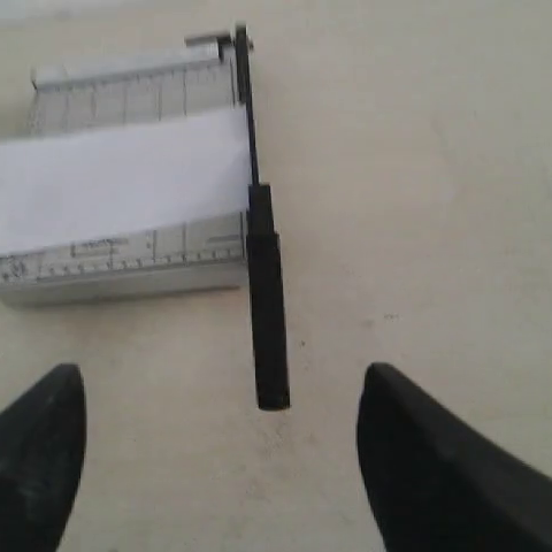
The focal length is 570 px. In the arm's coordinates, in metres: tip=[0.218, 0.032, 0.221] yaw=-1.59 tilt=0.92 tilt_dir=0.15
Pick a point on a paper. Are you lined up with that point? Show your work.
Paper: pixel (93, 184)
Spot straight below the gripper: (300, 526)
Gap right in the image: about -0.137 m
Gap up in the image: about 0.225 m
Image right, in the arm's axes = (cos(yaw), sin(yaw)) = (cos(-1.59), sin(-1.59)) = (-0.019, -1.000)
Image up, in the arm's axes = (-sin(yaw), cos(yaw)) = (1.000, -0.019)
Move = gap right * image right + gap up * image up = -0.137 * (-0.019, -1.000) + 0.225 * (1.000, -0.019) = (0.228, 0.133) m
New position = tip + move = (0.218, 0.032) + (0.228, 0.133) = (0.446, 0.165) m
Length of the move = sqrt(0.228^2 + 0.133^2) = 0.264 m
Lined up (within 0.02 m)? 0.264 >= 0.02, so no
